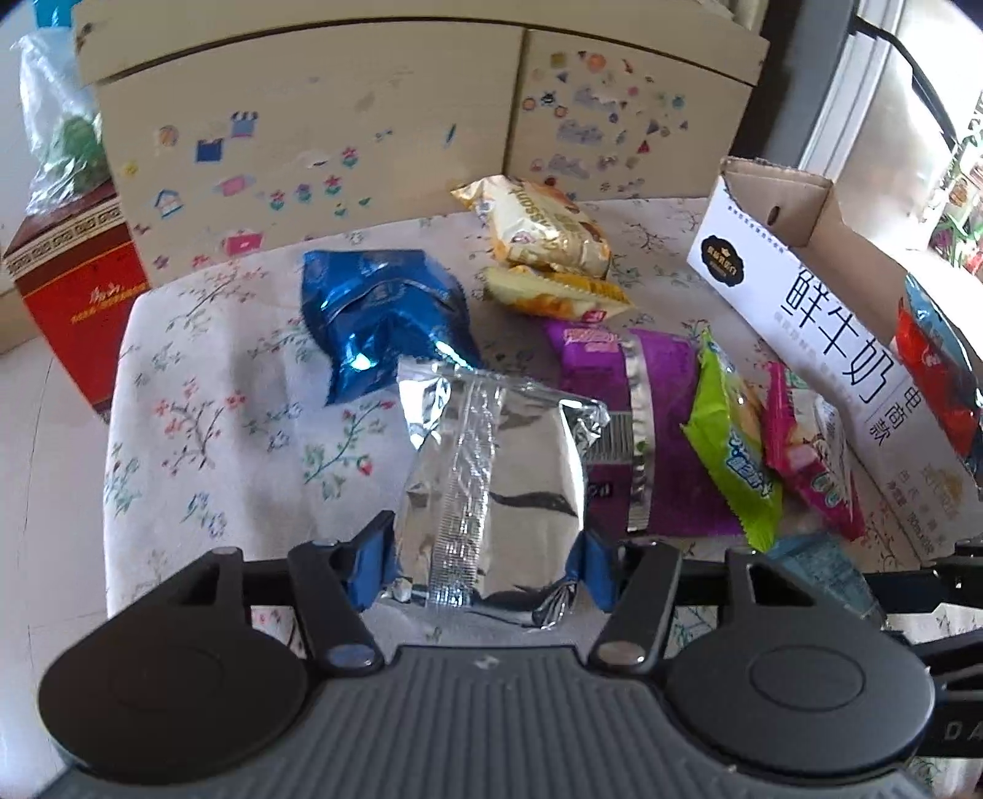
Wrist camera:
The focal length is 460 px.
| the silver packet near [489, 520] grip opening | 5.4 cm |
